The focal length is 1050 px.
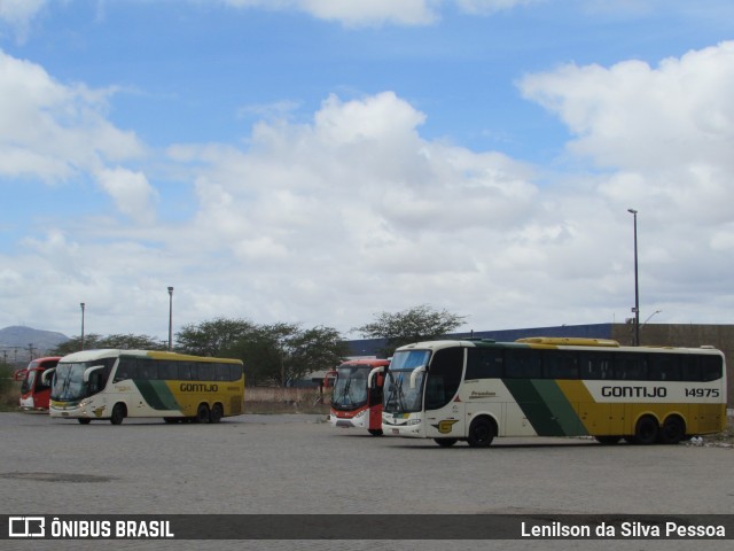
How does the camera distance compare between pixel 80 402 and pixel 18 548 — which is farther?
pixel 80 402

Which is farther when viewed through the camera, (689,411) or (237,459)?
(689,411)

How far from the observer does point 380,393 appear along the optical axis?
37.0m

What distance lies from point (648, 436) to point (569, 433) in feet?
11.2

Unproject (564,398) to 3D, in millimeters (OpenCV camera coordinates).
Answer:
(5845, 3643, 31125)

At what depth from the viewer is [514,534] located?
1193 centimetres

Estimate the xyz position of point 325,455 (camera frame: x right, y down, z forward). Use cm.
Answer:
(-99, 425, 2494)

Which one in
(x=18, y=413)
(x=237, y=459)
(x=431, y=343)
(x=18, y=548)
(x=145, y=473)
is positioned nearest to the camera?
(x=18, y=548)

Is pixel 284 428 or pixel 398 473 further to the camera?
pixel 284 428

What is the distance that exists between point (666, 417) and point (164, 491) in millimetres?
21567

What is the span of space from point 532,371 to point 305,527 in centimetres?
1944

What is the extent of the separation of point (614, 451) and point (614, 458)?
10.5ft

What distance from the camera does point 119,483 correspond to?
54.2 ft

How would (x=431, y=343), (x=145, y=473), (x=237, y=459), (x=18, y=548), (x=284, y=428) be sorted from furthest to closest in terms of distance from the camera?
(x=284, y=428) > (x=431, y=343) > (x=237, y=459) > (x=145, y=473) > (x=18, y=548)

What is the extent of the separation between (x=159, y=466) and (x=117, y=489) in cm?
468

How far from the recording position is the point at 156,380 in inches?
1738

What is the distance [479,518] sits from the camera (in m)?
13.3

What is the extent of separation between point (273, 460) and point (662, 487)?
8374 millimetres

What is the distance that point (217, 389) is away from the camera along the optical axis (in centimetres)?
4741

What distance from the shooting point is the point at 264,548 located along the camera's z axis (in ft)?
34.8

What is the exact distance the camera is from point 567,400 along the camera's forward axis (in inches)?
1227

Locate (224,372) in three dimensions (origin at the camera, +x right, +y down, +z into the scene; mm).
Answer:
(-6489, 4404, 47875)

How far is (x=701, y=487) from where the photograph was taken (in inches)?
712
